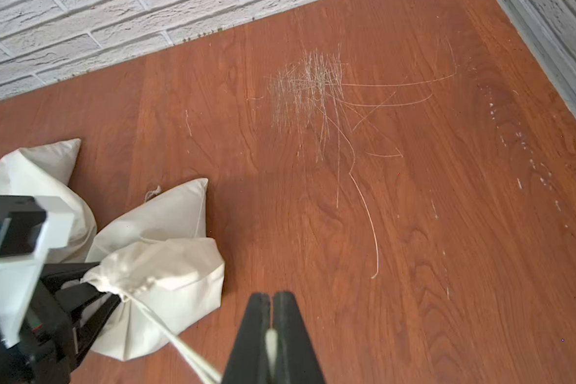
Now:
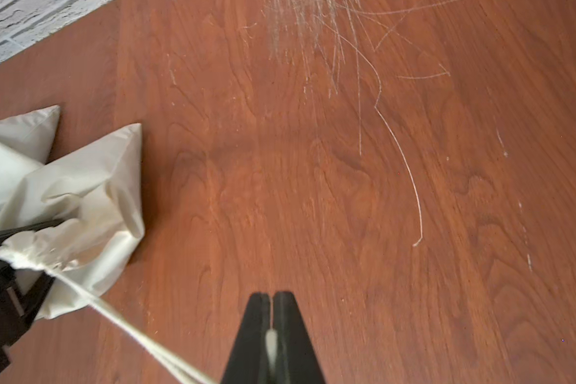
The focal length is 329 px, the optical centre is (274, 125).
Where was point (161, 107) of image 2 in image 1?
[177, 153]
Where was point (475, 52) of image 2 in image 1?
[420, 143]
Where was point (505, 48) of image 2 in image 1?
[440, 143]
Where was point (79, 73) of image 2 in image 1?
[101, 114]
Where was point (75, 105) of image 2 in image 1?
[96, 141]
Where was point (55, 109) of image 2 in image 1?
[77, 142]
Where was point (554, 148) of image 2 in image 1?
[467, 215]
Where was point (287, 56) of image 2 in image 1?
[285, 126]
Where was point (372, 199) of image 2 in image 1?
[344, 242]
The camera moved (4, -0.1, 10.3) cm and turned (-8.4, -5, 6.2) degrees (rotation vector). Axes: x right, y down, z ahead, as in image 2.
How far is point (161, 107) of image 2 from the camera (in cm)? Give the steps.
Same point in image 1: (177, 153)
Lens distortion: small
Corrected for the turn = (177, 153) rotated by (8.4, 5, -6.2) degrees = (209, 113)
Disparity in x = 209 - 161 = 48 px
Pixels from centre = 209 - 274 = -65 px
Depth = (focal length * move right - pixels from centre * move ahead) / disparity = (329 * 4 - (-65) * 10.3) / 48 = (1316 - (-669.5)) / 48 = 1985.5 / 48 = 41.4 cm
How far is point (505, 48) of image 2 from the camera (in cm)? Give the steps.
Same point in image 1: (440, 143)
Lens distortion: small
Corrected for the turn = (440, 143) rotated by (8.4, 5, -6.2) degrees = (477, 74)
Disparity in x = 477 - 505 = -28 px
Pixels from centre = 477 - 274 = 203 px
Depth = (focal length * move right - pixels from centre * move ahead) / disparity = (329 * 4 - 203 * 10.3) / (-28) = (1316 - 2090.9) / (-28) = -774.9 / (-28) = 27.7 cm
